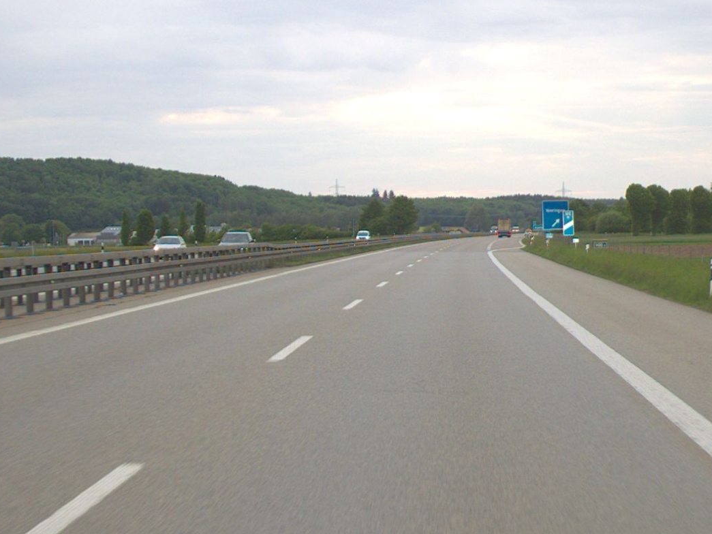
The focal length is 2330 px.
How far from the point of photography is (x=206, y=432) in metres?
17.6

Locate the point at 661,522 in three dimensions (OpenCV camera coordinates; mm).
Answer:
(1624, 1347, 12352)

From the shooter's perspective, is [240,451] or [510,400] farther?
[510,400]

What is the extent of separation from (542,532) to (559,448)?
4.62 m

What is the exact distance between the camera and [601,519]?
12508 millimetres

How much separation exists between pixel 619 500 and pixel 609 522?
1136 millimetres

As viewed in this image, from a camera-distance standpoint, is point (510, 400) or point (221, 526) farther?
point (510, 400)

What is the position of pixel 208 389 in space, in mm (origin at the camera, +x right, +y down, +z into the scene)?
(-1376, 1145, 21934)

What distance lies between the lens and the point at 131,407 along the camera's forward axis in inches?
782

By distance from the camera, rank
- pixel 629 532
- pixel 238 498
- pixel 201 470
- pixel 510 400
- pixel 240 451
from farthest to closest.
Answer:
pixel 510 400
pixel 240 451
pixel 201 470
pixel 238 498
pixel 629 532

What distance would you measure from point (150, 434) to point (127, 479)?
3228 mm

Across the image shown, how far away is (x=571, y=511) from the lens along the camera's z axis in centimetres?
1280

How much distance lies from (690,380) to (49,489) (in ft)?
35.8

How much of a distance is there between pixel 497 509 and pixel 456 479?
159 centimetres

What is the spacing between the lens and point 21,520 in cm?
1235

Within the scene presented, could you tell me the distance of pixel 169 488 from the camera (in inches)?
547

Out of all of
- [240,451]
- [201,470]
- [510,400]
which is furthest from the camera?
[510,400]

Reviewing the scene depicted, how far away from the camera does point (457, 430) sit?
58.3 feet

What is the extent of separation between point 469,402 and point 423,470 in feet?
17.7

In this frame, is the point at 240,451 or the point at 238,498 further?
the point at 240,451

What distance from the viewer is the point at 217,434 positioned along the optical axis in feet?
57.5

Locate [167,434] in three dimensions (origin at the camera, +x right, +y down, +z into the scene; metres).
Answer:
(-1.41, 1.24, 17.55)

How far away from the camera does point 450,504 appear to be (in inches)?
516
